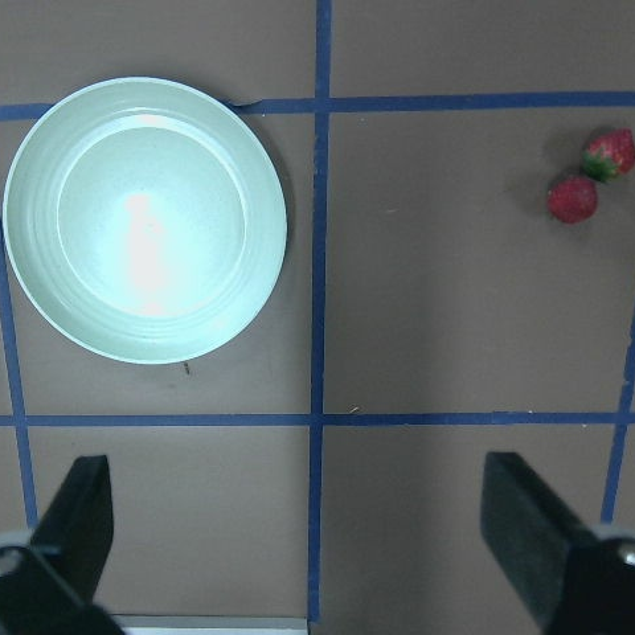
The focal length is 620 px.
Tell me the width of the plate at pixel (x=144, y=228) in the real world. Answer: 195 millimetres
